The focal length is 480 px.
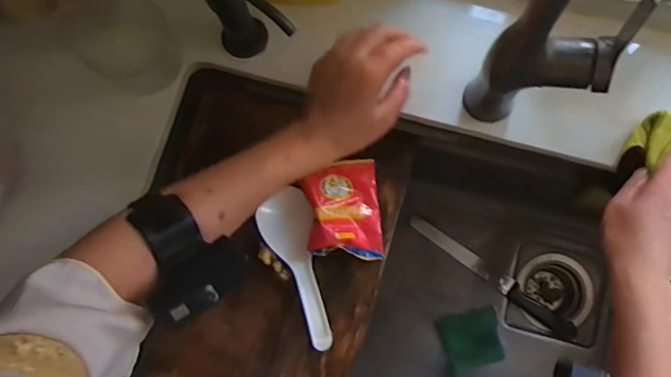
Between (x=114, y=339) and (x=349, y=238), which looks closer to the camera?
(x=114, y=339)

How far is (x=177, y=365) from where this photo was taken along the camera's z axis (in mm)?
491

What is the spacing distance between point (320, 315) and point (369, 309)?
5.1 cm

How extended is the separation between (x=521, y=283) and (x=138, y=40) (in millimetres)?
568

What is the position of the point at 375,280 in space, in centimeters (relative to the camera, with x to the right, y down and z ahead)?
(4.3, 9.7, 50.2)

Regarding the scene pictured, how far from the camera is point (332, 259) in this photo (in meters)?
0.506

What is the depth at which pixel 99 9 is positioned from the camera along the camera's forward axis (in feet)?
1.590

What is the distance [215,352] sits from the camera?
49.2 cm

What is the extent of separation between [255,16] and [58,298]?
31.0 cm

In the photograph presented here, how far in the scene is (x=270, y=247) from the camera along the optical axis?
1.633 feet

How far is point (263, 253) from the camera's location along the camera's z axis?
0.491 metres

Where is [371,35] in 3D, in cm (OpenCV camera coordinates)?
(3.1, -13.0, 41.3)

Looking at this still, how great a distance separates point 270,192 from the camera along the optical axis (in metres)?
0.403

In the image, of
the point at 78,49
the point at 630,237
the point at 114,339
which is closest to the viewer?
the point at 114,339

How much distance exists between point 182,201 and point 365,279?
214 millimetres

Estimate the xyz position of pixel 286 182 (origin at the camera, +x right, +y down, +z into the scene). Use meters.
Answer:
(-0.040, -0.005, 0.407)

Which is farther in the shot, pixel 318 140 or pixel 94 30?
pixel 94 30

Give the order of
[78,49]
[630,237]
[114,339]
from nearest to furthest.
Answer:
1. [114,339]
2. [630,237]
3. [78,49]

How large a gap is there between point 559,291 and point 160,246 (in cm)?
58.1

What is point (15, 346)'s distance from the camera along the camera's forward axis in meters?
0.271

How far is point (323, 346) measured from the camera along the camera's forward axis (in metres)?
0.492

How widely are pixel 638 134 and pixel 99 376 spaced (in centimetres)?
49.4
